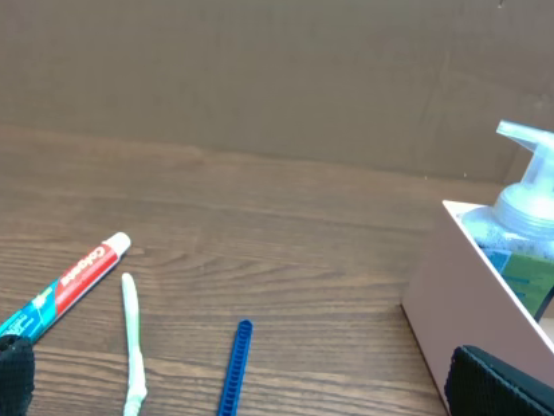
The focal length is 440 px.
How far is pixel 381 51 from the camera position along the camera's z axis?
1.823ft

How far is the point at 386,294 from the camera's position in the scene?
395 millimetres

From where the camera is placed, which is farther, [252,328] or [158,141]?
[158,141]

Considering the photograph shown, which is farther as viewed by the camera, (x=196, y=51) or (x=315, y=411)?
(x=196, y=51)

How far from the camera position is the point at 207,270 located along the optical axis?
38.4 centimetres

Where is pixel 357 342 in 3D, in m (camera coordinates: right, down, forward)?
(0.060, 0.103, 0.339)

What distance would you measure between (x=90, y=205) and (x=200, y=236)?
12.5cm

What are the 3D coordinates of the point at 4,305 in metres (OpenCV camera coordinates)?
(-0.204, 0.073, 0.308)

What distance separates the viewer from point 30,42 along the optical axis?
0.531 meters

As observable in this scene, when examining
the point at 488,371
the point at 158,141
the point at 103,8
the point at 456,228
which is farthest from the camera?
the point at 158,141

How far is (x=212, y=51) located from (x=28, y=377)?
1.689ft

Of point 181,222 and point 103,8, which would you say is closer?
point 181,222

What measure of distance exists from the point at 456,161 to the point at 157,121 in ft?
1.395

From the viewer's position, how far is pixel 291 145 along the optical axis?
61.7cm

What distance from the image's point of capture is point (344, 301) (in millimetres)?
378

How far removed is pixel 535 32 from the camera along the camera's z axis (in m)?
0.554

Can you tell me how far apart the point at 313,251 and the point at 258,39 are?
0.920 feet

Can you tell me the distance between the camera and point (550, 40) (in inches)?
22.05

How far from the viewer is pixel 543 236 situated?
29.8cm

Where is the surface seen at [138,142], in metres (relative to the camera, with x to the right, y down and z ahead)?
(-0.194, -0.091, 0.594)

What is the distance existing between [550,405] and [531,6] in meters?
0.598

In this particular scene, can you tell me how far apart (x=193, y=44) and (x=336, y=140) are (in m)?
0.229

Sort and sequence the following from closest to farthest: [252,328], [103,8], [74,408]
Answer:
1. [74,408]
2. [252,328]
3. [103,8]
